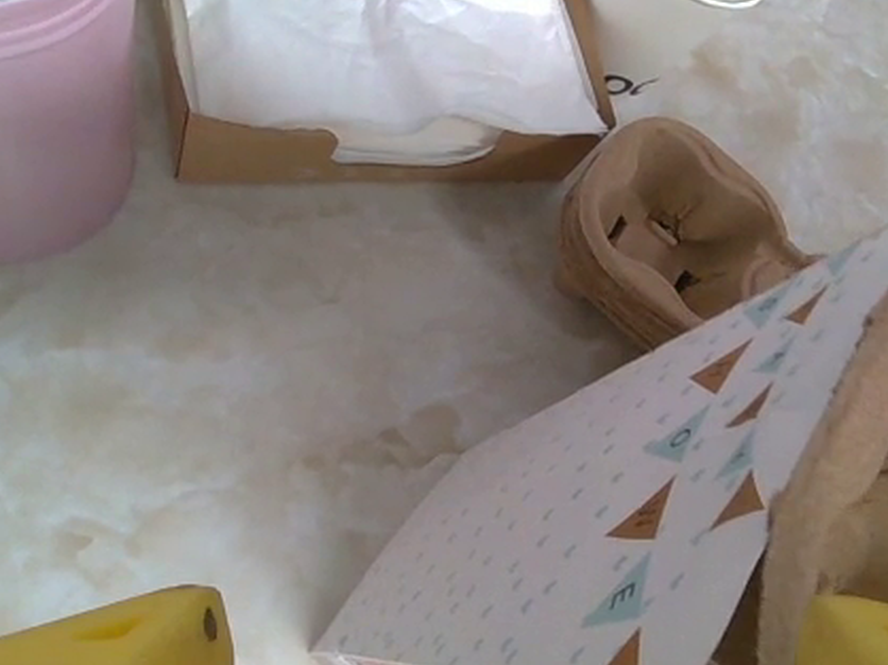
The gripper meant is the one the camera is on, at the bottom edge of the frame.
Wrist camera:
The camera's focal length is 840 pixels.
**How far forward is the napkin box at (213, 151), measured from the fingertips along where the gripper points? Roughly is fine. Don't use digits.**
two hundred eighty-four millimetres

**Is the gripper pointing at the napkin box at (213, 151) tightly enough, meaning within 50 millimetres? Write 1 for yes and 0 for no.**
0

